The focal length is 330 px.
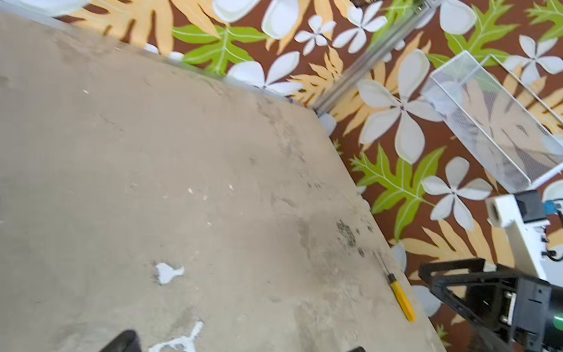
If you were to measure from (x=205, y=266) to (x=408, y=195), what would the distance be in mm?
576

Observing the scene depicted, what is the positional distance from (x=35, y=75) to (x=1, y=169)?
125 mm

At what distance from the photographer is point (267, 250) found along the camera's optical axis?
0.479 m

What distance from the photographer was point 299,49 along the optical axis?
0.740 m

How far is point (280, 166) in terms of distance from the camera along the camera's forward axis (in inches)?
24.67

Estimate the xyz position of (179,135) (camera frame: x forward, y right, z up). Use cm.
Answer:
(48.7, -14.4, 5.6)

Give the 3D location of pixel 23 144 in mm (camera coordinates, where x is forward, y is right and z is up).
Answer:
(335, -243, 29)

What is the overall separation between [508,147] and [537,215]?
0.397 m

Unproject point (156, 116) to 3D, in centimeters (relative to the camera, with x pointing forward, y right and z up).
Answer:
(47.6, -17.2, 8.0)

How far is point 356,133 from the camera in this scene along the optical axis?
0.909 m

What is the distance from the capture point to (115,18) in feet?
1.674

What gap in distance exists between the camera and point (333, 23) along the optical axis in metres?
0.714

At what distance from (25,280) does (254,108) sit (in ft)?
1.541

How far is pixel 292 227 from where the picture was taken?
1.794ft

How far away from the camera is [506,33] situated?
2.179 ft

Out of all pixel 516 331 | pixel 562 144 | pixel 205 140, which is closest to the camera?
pixel 516 331

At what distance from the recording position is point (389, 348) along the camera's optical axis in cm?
54.8

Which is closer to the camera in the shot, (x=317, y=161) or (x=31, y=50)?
(x=31, y=50)

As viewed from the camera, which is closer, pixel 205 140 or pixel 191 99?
pixel 205 140

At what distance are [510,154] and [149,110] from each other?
684 millimetres

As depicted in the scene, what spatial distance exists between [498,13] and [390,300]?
62.3 centimetres

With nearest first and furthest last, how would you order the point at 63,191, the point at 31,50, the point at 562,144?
the point at 63,191
the point at 31,50
the point at 562,144

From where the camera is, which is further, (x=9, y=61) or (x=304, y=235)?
(x=304, y=235)
